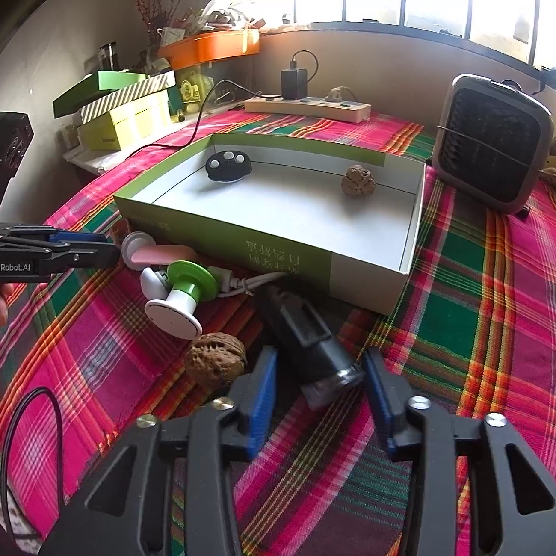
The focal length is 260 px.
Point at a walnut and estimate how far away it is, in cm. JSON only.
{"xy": [357, 181], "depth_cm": 19.8}
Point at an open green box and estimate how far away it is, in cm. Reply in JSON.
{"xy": [277, 252], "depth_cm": 14.0}
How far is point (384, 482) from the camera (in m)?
0.09
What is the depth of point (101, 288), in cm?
15.5
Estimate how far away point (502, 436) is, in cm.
5.4
